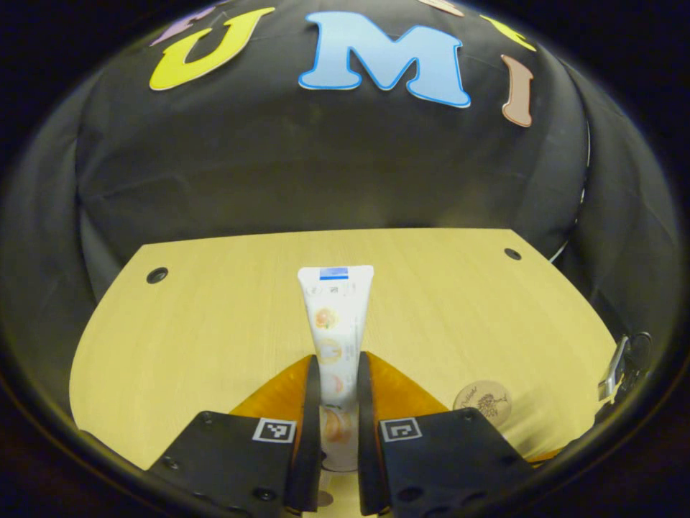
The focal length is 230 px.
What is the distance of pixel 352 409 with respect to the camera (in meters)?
0.118

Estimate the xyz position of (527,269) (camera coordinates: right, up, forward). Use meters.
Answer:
(0.471, -0.026, 0.456)

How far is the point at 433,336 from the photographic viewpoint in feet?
1.002

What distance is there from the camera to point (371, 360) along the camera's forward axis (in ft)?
0.444

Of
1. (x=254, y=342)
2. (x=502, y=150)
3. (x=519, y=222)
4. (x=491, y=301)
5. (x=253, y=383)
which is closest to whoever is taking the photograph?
(x=253, y=383)

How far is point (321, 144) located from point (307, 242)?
0.813 ft

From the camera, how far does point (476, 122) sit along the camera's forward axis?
38.6 cm

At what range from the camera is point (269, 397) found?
0.088 metres

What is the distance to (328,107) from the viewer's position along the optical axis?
1.201 feet

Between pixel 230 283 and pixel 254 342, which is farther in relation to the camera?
pixel 230 283

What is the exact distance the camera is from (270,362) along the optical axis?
260mm

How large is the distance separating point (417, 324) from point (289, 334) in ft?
0.627

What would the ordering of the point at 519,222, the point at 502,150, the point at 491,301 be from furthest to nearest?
the point at 519,222
the point at 502,150
the point at 491,301

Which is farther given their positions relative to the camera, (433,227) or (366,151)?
(433,227)

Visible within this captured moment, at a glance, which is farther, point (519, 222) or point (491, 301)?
point (519, 222)

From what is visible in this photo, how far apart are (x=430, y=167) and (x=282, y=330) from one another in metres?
0.489

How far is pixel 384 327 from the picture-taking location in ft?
1.053

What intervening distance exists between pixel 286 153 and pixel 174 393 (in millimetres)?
517

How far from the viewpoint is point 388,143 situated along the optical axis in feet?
1.418

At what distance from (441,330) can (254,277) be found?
1.121 feet

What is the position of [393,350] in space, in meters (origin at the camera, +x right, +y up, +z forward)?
(0.067, -0.140, 0.286)

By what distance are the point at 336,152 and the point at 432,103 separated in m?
0.261

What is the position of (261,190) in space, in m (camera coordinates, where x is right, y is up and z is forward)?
(-0.183, 0.175, 0.468)
